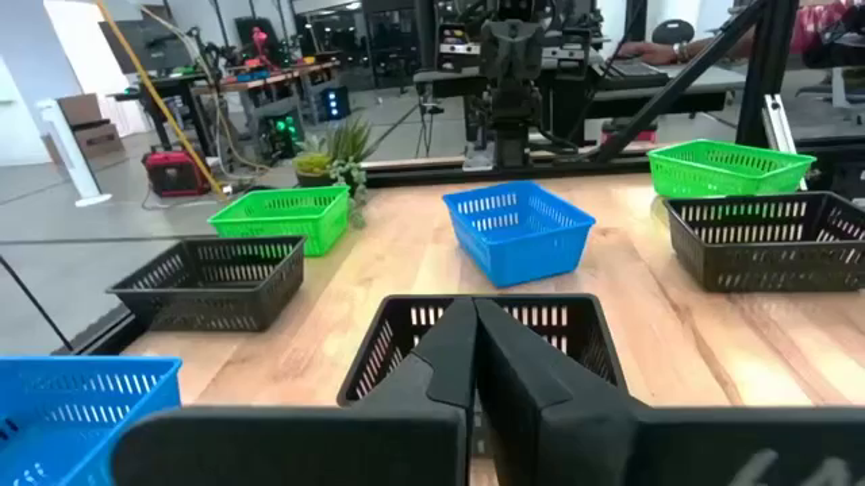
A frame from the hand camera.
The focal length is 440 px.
Prompt: left or right to line up w/ the blue basket at (x=530, y=247)? Tell me briefly.
Response: Pretty sure it's right.

Prompt: left or right to line up w/ the black basket at (x=220, y=267)? Tell me briefly.
Response: Pretty sure it's left.

Prompt: What depth does the camera see the black basket at (x=220, y=267) at? Roughly is fine. Tell me briefly.
Response: Looks like 48 centimeters.

